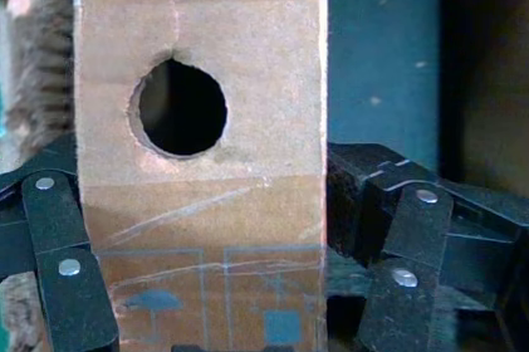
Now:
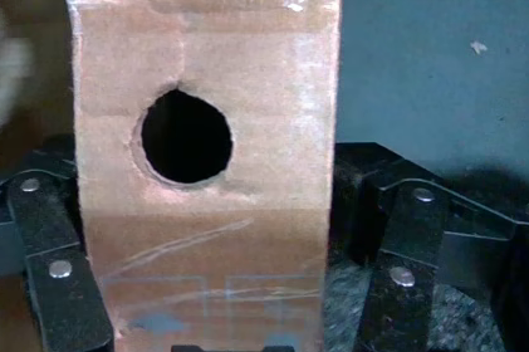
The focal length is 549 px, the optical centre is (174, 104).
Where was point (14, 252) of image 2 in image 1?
on the gripper
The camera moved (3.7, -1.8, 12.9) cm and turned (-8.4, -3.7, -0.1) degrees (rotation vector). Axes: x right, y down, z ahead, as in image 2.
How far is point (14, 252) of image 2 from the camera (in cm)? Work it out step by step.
In image 1: it moves with the camera, so can't triangulate
Depth ~ 11.8 cm
